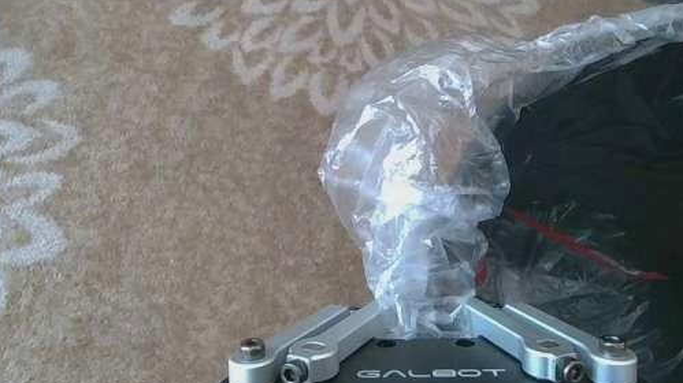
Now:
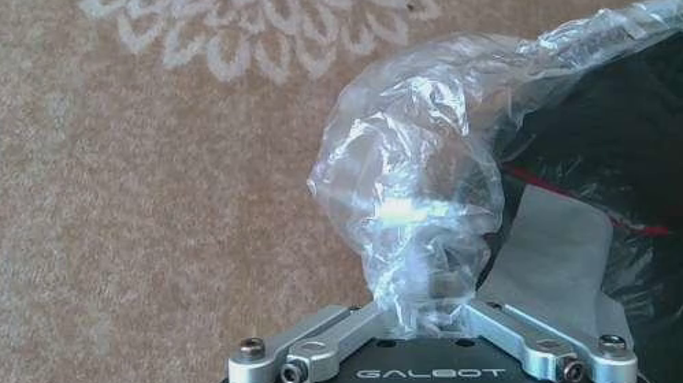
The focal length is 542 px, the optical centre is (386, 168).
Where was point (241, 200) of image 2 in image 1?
[336, 226]
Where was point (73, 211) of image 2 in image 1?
[188, 224]
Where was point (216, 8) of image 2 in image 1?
[319, 47]
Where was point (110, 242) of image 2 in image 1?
[219, 256]
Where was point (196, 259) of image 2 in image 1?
[294, 278]
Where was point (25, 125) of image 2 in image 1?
[150, 143]
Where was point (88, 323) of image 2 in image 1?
[198, 328]
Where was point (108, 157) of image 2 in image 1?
[220, 178]
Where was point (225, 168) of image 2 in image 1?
[322, 196]
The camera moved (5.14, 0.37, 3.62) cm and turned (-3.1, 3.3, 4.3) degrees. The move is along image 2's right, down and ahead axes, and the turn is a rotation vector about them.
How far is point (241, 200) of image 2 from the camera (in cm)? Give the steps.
Match in image 1: (336, 226)
Lens distortion: small
With the camera's turn undone = (336, 226) rotated by (3.1, -3.3, -4.3) degrees = (308, 202)
Shift in x = 308 − 241 = 67 px
Pixels from centre = 308 − 386 = -78 px
Depth = (focal length × move right − pixels from centre × move ahead) ÷ shift = (542 × 5.14 − (-78) × 3.62) ÷ 67 = (2785.88 − (-282.36)) ÷ 67 = 3068.24 ÷ 67 = 45.8 cm
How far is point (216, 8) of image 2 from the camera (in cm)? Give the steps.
Match in image 1: (319, 47)
Lens distortion: small
With the camera's turn undone = (319, 47) rotated by (3.1, -3.3, -4.3) degrees = (276, 21)
Shift in x = 276 − 216 = 60 px
Pixels from centre = 276 − 386 = -110 px
Depth = (focal length × move right − pixels from centre × move ahead) ÷ shift = (542 × 5.14 − (-110) × 3.62) ÷ 60 = (2785.88 − (-398.2)) ÷ 60 = 3184.08 ÷ 60 = 53.1 cm
